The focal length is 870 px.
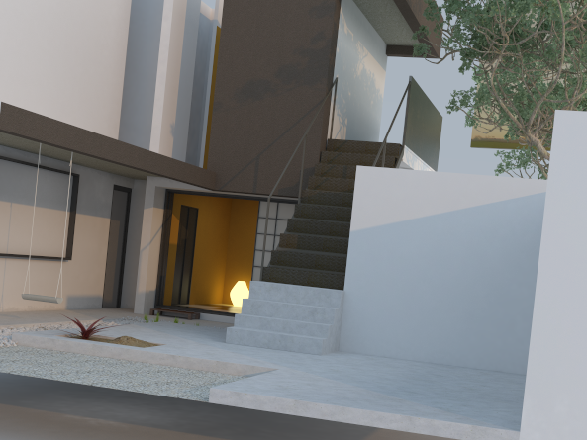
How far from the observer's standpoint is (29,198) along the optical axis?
487 inches

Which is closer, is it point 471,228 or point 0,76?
point 471,228

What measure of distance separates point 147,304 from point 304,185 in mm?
3302

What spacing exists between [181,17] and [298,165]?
341 cm

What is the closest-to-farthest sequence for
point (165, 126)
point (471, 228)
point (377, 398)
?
point (377, 398)
point (471, 228)
point (165, 126)

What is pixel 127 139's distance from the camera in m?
15.2

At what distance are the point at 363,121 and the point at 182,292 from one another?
14.2 feet

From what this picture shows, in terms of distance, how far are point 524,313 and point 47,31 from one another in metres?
7.55

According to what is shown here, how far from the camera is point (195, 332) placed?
11.0 m

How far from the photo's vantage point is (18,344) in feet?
29.6

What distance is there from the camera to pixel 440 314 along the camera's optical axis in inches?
398

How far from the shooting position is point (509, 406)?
7.04 m

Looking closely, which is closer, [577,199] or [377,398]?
[577,199]

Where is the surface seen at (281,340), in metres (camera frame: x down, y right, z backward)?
(1.37, -0.13, -9.89)

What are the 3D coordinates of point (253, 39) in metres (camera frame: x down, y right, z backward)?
(-2.69, -0.57, -13.42)

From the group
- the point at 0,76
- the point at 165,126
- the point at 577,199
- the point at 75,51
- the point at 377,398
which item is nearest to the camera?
the point at 577,199

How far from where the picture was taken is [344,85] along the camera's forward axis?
45.8 ft

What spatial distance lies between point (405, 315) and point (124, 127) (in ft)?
23.2

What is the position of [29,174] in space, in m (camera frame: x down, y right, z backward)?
(-0.60, -3.59, -12.34)

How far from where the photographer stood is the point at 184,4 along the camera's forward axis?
14.6 metres

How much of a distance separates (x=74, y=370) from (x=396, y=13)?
8896 millimetres

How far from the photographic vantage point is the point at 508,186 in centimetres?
998
